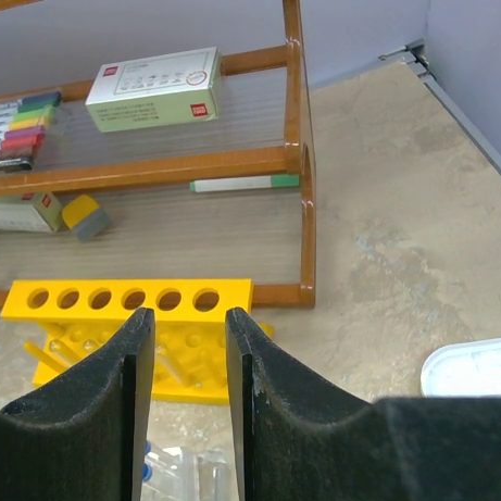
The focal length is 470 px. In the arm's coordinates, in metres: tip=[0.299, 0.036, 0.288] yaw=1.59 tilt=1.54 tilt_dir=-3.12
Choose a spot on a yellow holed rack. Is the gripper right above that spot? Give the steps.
Yellow holed rack: pixel (82, 309)
Going straight down, the gripper lands at: (297, 493)
Offset right in the picture ≈ -0.152 m
Offset up in the picture ≈ 0.137 m
Picture right, in the arm's axes = (cos(yaw), sin(yaw)) = (cos(1.59), sin(1.59)) = (-0.019, 1.000)
Picture up, in the arm's axes = (-sin(yaw), cos(yaw)) = (-1.000, -0.019)
Move = offset right × picture right + offset up × picture up = -0.152 × (-0.019, 1.000) + 0.137 × (-1.000, -0.019) = (-0.134, -0.155) m
Target = tip + move = (0.299, 0.036) + (-0.134, -0.155) = (0.165, -0.119) m
Distance to move = √((-0.134)² + (-0.155)²) = 0.205 m
Lined up (within 0.02 m)? 0.205 ≥ 0.02, so no
